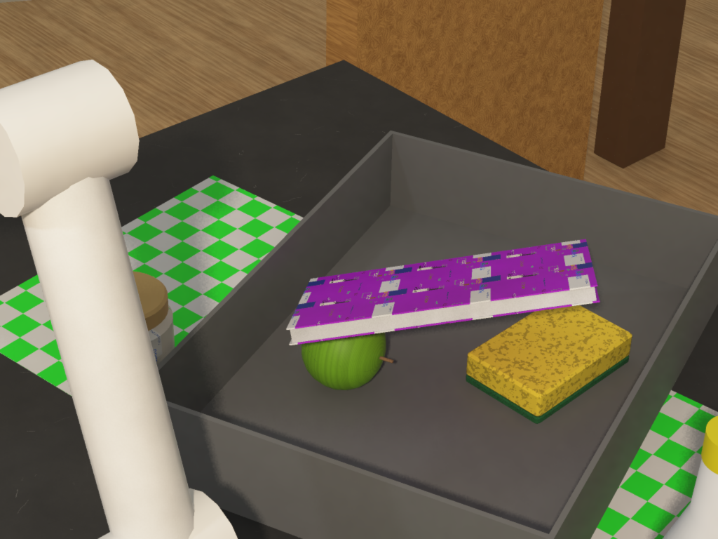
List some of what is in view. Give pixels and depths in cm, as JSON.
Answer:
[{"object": "book", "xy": [445, 292], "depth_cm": 108.6}]

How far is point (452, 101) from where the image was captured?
93.99 inches

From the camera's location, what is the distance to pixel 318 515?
1.029 meters

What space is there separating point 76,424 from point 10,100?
418mm

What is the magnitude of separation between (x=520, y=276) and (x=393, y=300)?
0.296ft

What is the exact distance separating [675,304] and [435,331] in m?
0.198

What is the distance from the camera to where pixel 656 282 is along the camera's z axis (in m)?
1.295

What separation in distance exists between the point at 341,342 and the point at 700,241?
0.320m

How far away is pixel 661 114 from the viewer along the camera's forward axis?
2.851 meters

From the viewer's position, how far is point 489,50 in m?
2.392

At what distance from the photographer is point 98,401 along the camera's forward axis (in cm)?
83.2

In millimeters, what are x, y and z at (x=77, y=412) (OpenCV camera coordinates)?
(-151, 77, 851)

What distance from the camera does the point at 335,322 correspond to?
3.469ft

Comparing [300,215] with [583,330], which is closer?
[583,330]

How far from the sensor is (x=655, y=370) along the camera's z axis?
1.102 meters

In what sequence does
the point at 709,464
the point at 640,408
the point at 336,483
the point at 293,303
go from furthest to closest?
the point at 293,303 → the point at 640,408 → the point at 336,483 → the point at 709,464

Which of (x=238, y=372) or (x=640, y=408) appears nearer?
(x=640, y=408)

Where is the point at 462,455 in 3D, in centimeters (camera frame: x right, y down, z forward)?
(7.3, 13.1, 111.5)
